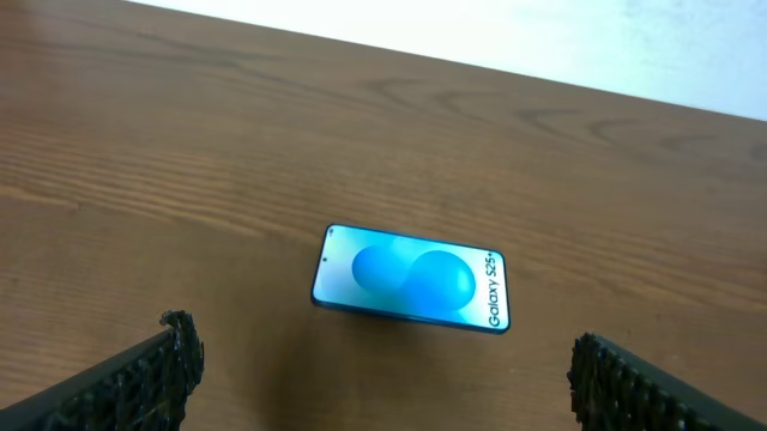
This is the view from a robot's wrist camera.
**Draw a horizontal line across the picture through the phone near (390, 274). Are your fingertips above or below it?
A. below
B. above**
A

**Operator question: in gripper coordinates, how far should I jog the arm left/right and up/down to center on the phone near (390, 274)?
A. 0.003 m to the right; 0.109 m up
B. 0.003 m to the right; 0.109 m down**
B

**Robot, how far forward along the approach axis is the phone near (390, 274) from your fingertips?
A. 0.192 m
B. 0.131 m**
A

